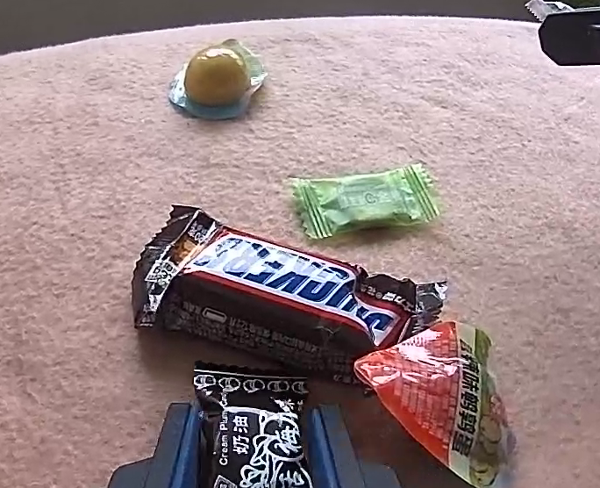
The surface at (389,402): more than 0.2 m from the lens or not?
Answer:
nope
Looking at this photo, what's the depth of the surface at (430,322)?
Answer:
about 0.14 m
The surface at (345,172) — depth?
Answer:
about 0.19 m
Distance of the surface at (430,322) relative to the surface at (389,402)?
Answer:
about 0.03 m
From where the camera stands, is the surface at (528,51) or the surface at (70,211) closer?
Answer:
the surface at (70,211)
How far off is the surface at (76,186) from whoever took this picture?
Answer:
about 0.17 m
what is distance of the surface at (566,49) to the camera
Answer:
about 0.16 m
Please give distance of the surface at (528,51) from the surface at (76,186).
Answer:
about 0.25 m
